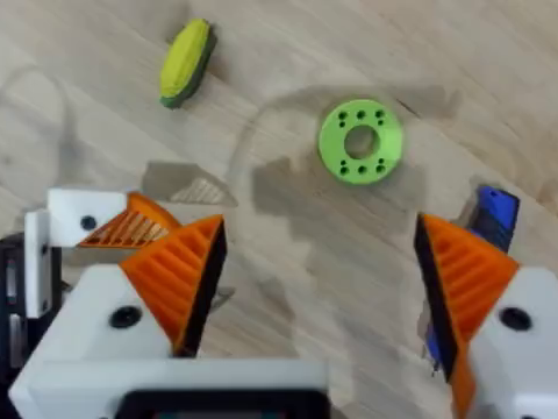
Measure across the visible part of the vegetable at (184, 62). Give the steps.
Actual span ≈ 3.9 cm
Edges: (166, 56), (205, 70)
Span in pixels = √((205 − 166)² + (70 − 56)²) = 41 px
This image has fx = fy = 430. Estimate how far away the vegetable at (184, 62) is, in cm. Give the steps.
Depth = focal length × actual span ÷ span in pixels = 430 × 3.9 ÷ 41 = 40.9 cm
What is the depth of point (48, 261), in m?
0.29
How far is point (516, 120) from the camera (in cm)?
46.1
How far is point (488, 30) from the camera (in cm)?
44.2
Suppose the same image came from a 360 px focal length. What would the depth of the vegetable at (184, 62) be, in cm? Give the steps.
Depth = focal length × actual span ÷ span in pixels = 360 × 3.9 ÷ 41 = 34.2 cm
